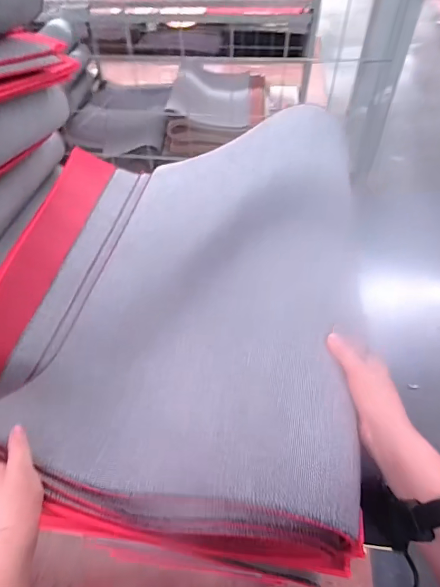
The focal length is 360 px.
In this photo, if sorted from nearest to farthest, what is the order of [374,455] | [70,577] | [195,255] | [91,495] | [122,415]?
[374,455], [91,495], [122,415], [195,255], [70,577]

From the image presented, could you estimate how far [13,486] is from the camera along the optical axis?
14.35 inches

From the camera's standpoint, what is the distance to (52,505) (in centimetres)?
38.3

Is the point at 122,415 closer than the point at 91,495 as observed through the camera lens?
No

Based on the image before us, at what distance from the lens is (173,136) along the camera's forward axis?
8.962ft

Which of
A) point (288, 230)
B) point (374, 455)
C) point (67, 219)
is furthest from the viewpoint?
point (67, 219)

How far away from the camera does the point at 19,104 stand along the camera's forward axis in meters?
0.671

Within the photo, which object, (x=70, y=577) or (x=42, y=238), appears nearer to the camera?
(x=42, y=238)

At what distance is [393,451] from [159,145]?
2.722 m

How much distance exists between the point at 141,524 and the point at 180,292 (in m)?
0.329

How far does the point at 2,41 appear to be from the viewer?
682mm

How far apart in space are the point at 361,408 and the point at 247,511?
16.0 centimetres

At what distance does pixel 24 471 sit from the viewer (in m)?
0.379

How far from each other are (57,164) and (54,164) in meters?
0.023

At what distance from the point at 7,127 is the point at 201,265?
41.0 centimetres

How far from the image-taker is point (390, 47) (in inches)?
31.77

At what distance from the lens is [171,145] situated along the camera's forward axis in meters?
2.744

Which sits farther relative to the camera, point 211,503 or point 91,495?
point 91,495

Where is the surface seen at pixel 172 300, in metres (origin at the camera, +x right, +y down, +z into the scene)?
(-0.075, 0.016, 0.572)

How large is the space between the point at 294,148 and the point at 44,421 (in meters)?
0.610

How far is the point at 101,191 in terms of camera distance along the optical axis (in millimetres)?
921

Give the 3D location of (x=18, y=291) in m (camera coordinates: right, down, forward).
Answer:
(-0.384, 0.003, 0.693)

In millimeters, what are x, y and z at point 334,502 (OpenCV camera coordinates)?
(99, 181, 291)
